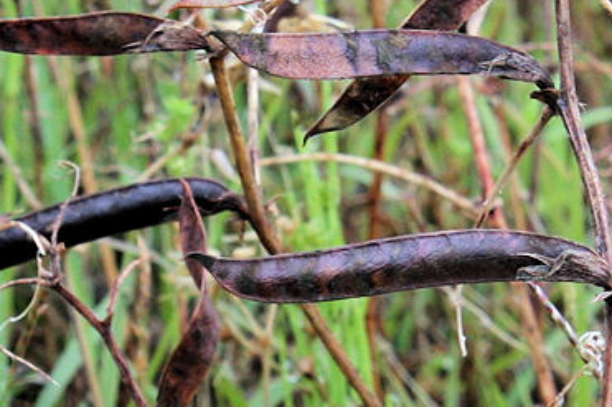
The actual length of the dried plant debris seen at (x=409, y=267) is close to 4cm.
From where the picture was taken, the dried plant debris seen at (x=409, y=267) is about 18cm away.
